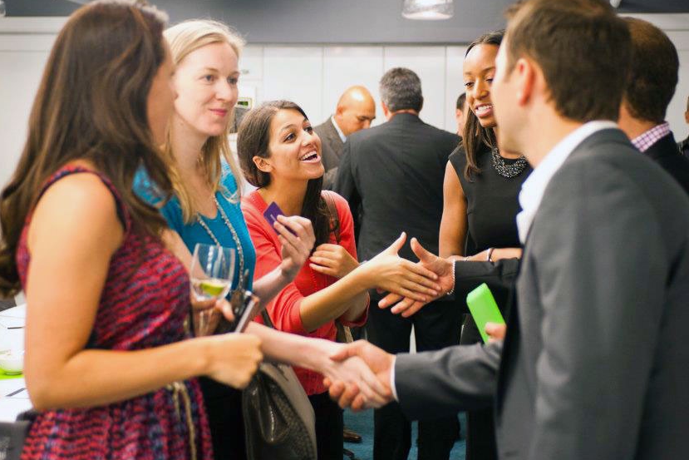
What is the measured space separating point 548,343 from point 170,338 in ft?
2.09

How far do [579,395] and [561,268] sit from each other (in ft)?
0.55

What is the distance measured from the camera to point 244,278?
62.5 inches

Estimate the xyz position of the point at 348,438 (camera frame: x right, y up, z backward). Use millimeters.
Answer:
(23, -1161, -4570)

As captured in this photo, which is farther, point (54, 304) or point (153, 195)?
point (153, 195)

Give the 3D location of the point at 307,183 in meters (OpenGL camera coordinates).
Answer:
(-0.12, 0.15, -2.64)

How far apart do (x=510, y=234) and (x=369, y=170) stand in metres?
1.76

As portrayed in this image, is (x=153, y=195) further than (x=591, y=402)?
Yes

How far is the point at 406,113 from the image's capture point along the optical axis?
4.36 meters

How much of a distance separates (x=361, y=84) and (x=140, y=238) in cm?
557

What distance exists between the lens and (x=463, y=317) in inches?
163

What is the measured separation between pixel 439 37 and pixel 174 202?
204 inches

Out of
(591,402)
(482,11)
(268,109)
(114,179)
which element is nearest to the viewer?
(591,402)

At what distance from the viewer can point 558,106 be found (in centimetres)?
126

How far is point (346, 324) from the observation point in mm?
2577

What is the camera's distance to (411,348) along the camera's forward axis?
6627 mm

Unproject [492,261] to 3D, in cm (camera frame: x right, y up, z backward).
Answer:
(45, -10, -249)

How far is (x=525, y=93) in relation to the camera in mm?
1283

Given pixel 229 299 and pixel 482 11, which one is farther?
pixel 482 11

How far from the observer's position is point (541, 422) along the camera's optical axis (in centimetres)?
111

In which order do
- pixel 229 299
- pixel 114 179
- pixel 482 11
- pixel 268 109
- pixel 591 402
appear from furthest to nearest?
1. pixel 482 11
2. pixel 268 109
3. pixel 229 299
4. pixel 114 179
5. pixel 591 402

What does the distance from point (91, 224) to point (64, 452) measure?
38 centimetres

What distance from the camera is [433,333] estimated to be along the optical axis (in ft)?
13.0
